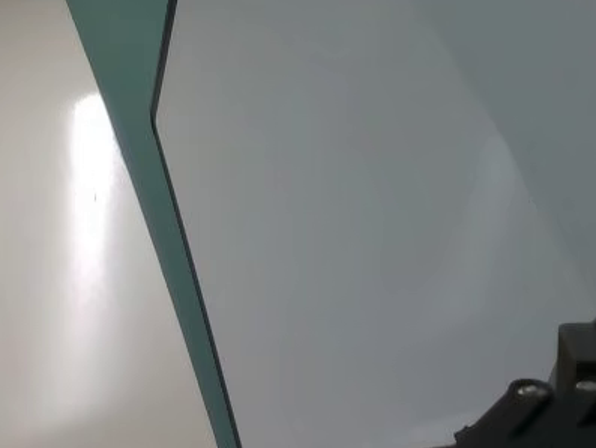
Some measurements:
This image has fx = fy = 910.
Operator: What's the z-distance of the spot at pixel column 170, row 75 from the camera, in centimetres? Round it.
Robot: about 86 centimetres
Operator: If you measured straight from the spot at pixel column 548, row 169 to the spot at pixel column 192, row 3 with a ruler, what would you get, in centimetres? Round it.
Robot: about 48 centimetres
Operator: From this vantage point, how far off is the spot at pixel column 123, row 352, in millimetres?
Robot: about 1328 millimetres
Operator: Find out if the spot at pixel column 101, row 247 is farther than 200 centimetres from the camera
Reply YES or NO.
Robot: NO
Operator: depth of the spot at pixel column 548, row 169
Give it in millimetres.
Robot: about 317 millimetres
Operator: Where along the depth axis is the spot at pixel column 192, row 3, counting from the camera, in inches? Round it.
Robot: about 29 inches
